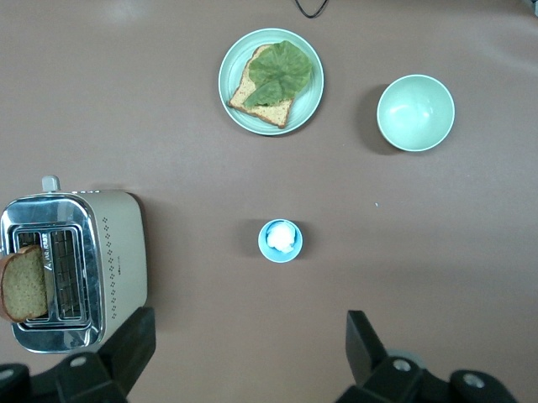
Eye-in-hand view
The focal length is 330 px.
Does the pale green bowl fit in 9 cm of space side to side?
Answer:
no
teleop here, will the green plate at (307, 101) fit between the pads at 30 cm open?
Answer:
yes
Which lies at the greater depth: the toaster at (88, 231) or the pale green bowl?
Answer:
the pale green bowl
